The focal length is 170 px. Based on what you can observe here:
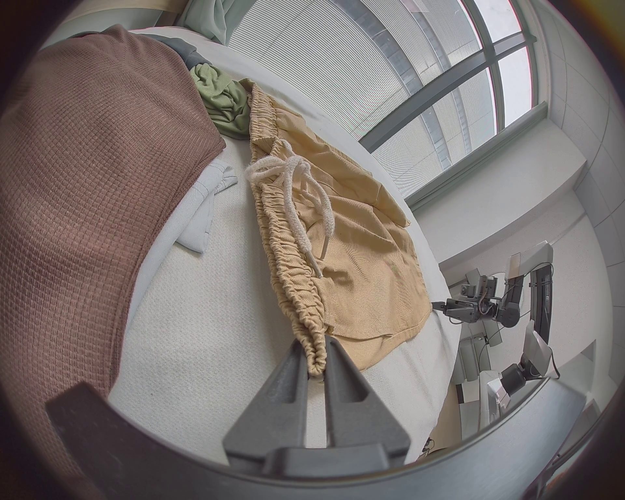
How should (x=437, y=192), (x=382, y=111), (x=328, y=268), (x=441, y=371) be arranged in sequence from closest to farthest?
(x=328, y=268)
(x=441, y=371)
(x=382, y=111)
(x=437, y=192)

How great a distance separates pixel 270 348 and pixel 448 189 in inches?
86.83

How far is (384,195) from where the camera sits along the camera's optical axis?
27.5 cm

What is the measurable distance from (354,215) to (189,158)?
7.51 inches

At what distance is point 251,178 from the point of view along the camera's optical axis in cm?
11.1

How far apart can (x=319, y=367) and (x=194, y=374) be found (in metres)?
0.06

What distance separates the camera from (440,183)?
57.81 inches

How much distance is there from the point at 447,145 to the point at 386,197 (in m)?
1.68

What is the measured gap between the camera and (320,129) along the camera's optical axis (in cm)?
41.5

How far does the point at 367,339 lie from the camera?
14.1cm

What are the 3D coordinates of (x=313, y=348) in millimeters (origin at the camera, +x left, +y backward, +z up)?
(0, -71, -45)

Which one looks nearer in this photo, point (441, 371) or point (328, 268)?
point (328, 268)

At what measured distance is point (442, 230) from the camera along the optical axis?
154.8 centimetres

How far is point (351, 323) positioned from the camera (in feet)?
0.45

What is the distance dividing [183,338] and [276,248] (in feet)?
0.23

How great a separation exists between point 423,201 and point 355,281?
6.682ft

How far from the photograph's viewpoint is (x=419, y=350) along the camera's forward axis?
23.1 centimetres

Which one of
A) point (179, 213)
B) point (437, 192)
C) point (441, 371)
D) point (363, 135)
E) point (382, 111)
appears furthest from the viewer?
point (437, 192)

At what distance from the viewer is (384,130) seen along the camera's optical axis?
1053 millimetres

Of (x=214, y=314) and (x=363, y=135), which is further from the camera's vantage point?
(x=363, y=135)

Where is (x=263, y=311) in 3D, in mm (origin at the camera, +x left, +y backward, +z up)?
(31, -100, -38)

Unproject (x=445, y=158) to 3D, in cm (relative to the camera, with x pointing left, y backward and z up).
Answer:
(-133.6, -126.2, 92.8)
